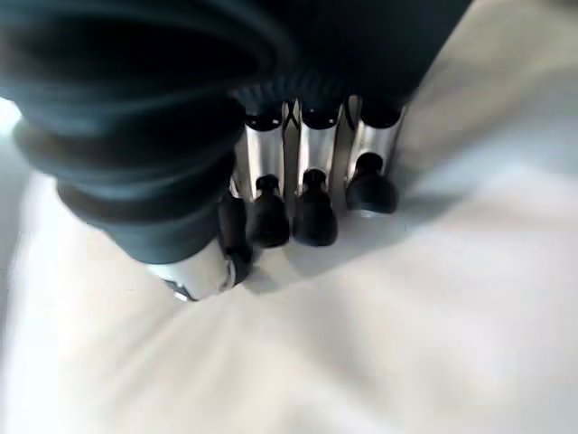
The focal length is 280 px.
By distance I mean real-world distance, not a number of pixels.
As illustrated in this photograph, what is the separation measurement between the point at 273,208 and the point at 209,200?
0.070 m

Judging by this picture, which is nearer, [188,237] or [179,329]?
[188,237]

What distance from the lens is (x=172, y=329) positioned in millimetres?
178

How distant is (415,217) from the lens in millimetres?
150

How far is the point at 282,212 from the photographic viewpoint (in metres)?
0.143

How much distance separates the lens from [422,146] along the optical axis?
0.159 m

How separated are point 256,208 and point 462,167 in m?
0.110

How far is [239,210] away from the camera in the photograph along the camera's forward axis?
0.523 feet

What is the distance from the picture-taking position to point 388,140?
0.121m

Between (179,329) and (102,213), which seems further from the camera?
(179,329)

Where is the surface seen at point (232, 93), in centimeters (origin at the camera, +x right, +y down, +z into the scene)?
(-1.0, -3.2, 6.7)

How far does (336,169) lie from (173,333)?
0.139 m

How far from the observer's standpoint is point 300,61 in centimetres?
7.2

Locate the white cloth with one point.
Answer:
(406,344)

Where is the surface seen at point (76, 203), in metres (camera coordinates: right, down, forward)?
(-0.047, -0.006, 0.068)

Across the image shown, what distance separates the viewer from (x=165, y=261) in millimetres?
100

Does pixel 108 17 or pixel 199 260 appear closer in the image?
pixel 108 17

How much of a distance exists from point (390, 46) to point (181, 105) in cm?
5.4
